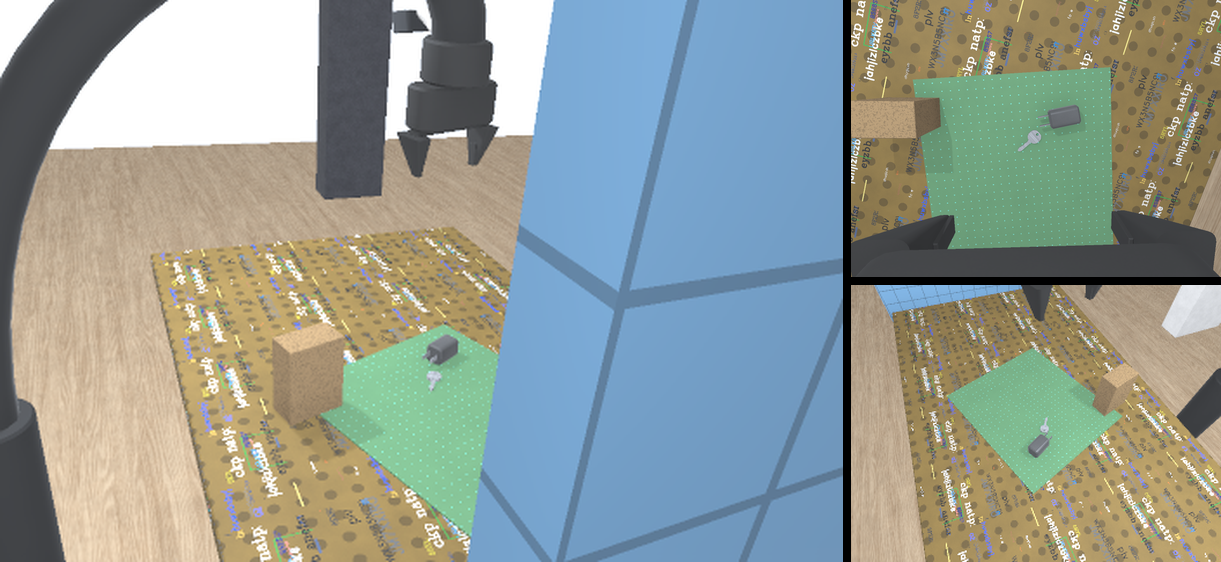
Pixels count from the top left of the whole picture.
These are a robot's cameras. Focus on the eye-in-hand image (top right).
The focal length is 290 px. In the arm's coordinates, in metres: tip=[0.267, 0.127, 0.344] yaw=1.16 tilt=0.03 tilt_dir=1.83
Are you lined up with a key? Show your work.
Key: pixel (1031, 139)
Going straight down, the gripper lands at: (1026, 132)
Error right in the image ~ 0.007 m
Error up in the image ~ -0.010 m
Image right, in the arm's axes = (cos(yaw), sin(yaw)) = (cos(1.16), sin(1.16)) = (0.399, 0.917)
Image up, in the arm's axes = (-sin(yaw), cos(yaw)) = (-0.917, 0.399)
Move = error right * image right + error up * image up = 0.007 * (0.399, 0.917) + (-0.010) * (-0.917, 0.399) = (0.012, 0.002) m
Goal = tip + move = (0.267, 0.127) + (0.012, 0.002) = (0.279, 0.129) m
Length of the move = sqrt(0.012**2 + 0.002**2) = 0.012 m
Lined up (within 0.02 m)? 0.012 < 0.02, so yes
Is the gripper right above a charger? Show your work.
Charger: pixel (1063, 116)
Going straight down, the gripper lands at: (1026, 132)
Error right in the image ~ 0.050 m
Error up in the image ~ 0.025 m
Image right, in the arm's axes = (cos(yaw), sin(yaw)) = (cos(1.16), sin(1.16)) = (0.399, 0.917)
Image up, in the arm's axes = (-sin(yaw), cos(yaw)) = (-0.917, 0.399)
Move = error right * image right + error up * image up = 0.050 * (0.399, 0.917) + 0.025 * (-0.917, 0.399) = (-0.003, 0.056) m
Goal = tip + move = (0.267, 0.127) + (-0.003, 0.056) = (0.264, 0.183) m
Length of the move = sqrt((-0.003)**2 + 0.056**2) = 0.056 m
Lined up (within 0.02 m)? 0.056 >= 0.02, so no
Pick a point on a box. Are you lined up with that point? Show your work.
Box: pixel (894, 117)
Going straight down, the gripper lands at: (1026, 132)
Error right in the image ~ -0.145 m
Error up in the image ~ 0.035 m
Image right, in the arm's axes = (cos(yaw), sin(yaw)) = (cos(1.16), sin(1.16)) = (0.399, 0.917)
Image up, in the arm's axes = (-sin(yaw), cos(yaw)) = (-0.917, 0.399)
Move = error right * image right + error up * image up = -0.145 * (0.399, 0.917) + 0.035 * (-0.917, 0.399) = (-0.090, -0.119) m
Goal = tip + move = (0.267, 0.127) + (-0.090, -0.119) = (0.177, 0.008) m
Length of the move = sqrt((-0.090)**2 + (-0.119)**2) = 0.149 m
Lined up (within 0.02 m)? 0.149 >= 0.02, so no
